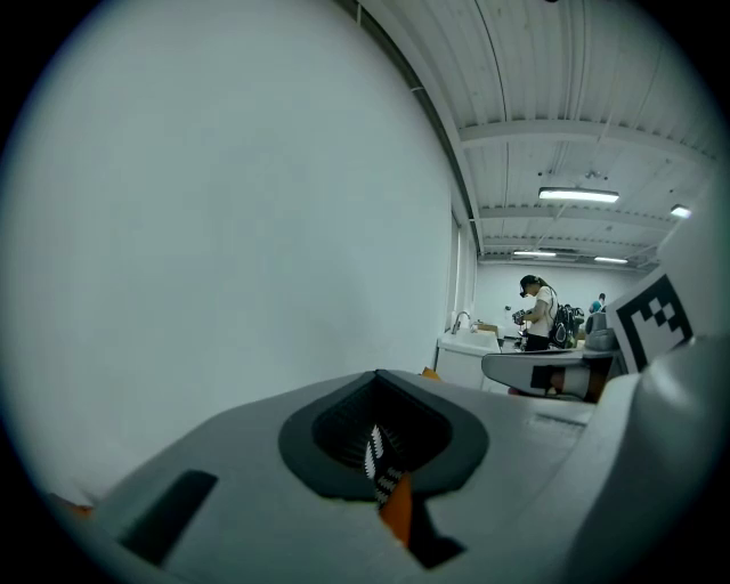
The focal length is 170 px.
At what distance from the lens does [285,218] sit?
35.2 centimetres

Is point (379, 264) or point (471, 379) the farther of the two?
point (471, 379)

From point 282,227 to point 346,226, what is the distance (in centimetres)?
20.3

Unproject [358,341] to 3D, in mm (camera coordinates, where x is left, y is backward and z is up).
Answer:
(37, -578, -178)

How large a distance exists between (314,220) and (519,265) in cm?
639.5

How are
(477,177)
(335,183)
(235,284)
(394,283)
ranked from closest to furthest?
(235,284), (335,183), (394,283), (477,177)

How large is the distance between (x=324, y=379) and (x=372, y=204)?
608 mm

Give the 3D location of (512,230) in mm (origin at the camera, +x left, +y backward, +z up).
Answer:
(-3471, -3367, 1438)

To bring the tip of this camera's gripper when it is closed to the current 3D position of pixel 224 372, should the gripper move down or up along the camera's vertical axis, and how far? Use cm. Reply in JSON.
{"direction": "down", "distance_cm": 10.9}

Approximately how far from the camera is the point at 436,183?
1.253 metres

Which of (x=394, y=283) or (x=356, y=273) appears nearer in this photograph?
(x=356, y=273)

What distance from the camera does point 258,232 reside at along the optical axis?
308 mm

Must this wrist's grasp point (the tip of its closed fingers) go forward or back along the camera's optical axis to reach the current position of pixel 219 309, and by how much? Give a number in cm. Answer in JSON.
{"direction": "forward", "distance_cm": 15.0}

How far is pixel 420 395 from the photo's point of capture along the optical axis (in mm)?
76

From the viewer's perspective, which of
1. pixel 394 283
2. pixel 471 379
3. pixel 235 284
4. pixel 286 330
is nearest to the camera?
pixel 235 284

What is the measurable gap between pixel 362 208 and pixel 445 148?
1.945m

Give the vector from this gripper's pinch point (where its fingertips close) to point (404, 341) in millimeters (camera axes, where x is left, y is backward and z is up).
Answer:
(-173, -760, -216)

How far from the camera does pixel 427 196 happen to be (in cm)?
106.2

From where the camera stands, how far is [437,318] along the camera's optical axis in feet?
4.468

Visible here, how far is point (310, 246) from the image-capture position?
1.351 ft

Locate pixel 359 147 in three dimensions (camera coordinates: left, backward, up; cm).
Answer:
(3.5, -51.3, 50.9)

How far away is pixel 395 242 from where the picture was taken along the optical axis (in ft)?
2.428

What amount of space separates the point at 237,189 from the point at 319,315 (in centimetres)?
34.7

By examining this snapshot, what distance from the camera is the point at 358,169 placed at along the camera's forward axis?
20.55 inches

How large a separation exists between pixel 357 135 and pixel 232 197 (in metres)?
0.503

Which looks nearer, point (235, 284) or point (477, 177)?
point (235, 284)

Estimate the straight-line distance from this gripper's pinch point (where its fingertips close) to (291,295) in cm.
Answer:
33.1
